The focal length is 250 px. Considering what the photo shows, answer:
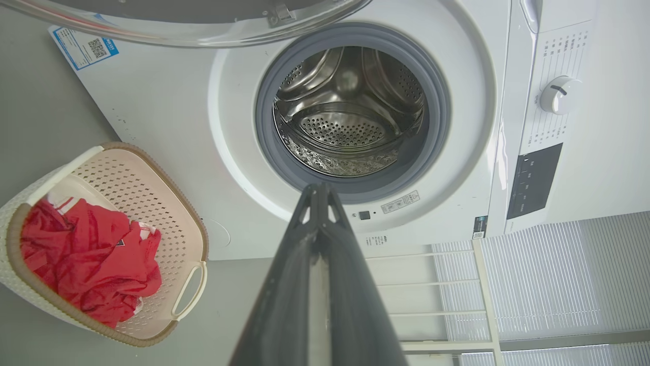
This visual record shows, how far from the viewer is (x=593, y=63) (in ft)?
1.17

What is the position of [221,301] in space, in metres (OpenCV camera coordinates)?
(-0.312, 0.391, 0.754)

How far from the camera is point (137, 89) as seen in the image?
441 mm

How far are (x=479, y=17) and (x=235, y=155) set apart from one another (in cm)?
46.1

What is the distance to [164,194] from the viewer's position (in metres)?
0.48

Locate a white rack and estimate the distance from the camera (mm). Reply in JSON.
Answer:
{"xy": [431, 284], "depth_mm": 1781}

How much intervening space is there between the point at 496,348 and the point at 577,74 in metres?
1.98

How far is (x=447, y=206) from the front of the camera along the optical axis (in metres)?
0.50

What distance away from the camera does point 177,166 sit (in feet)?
1.72

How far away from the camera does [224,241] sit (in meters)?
0.64

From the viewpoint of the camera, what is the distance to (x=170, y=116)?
1.514 ft

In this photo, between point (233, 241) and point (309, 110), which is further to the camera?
point (309, 110)

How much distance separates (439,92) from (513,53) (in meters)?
0.11

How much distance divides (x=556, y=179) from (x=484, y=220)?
6.07 inches

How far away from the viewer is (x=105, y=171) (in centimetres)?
42.5

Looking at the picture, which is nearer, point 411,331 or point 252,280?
point 252,280

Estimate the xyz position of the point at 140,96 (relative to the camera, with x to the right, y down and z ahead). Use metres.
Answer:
(-0.333, -0.142, 0.448)

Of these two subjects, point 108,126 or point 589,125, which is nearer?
point 589,125
